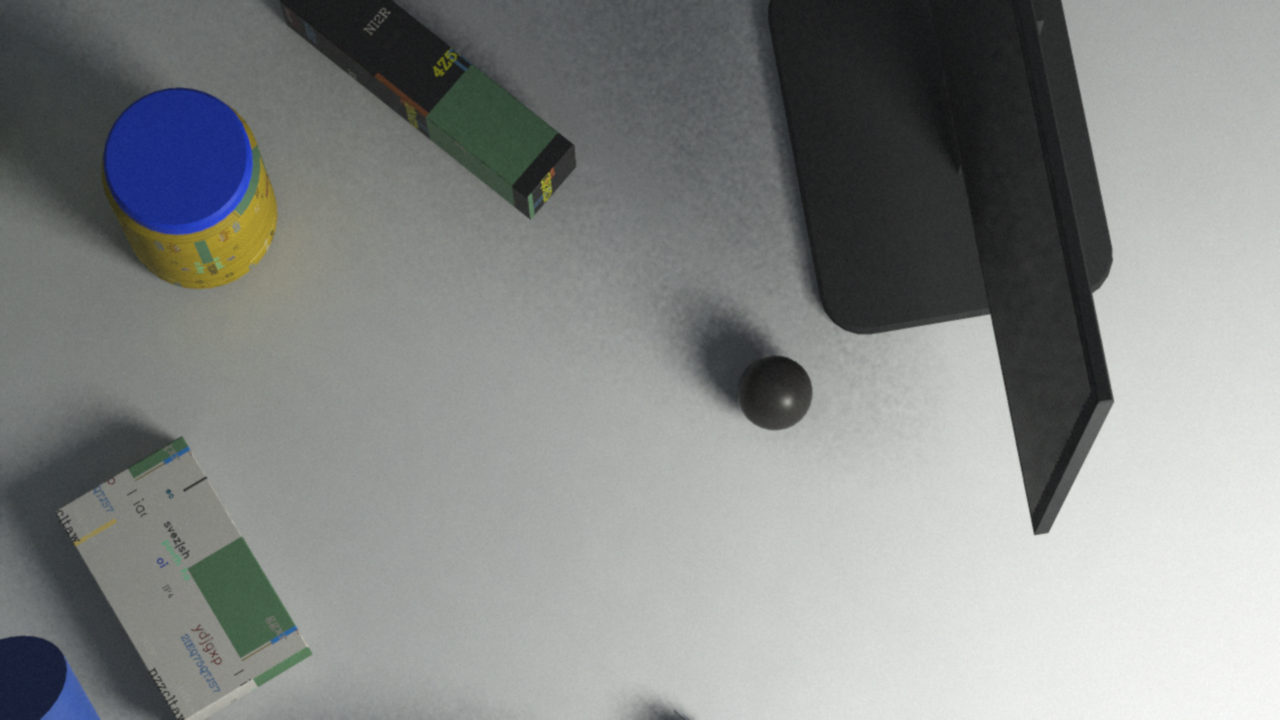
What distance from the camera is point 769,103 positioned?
2298mm

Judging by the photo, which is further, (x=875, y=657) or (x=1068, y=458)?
(x=875, y=657)

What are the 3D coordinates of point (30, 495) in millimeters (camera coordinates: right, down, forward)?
(-346, 77, 2247)

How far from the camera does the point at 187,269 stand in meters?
2.225

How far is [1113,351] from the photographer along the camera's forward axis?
7.423 ft

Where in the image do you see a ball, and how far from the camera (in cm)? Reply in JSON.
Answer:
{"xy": [774, 392], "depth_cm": 221.5}

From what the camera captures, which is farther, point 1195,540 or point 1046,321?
point 1195,540

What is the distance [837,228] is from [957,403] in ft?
0.400

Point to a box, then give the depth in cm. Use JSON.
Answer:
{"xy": [183, 583], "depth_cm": 220.8}

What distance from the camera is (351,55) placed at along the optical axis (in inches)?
88.91

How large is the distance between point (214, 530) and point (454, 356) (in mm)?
171

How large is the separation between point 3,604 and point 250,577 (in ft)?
0.475

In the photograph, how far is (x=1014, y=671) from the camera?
7.284ft

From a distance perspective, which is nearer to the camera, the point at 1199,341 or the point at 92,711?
the point at 92,711

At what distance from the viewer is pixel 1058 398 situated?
6.364 feet

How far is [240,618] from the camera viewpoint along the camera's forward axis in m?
2.203

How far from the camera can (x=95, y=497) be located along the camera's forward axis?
221.9 centimetres

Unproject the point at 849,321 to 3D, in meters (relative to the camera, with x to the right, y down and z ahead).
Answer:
(0.120, -0.022, 2.257)

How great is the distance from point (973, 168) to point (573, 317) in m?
0.275
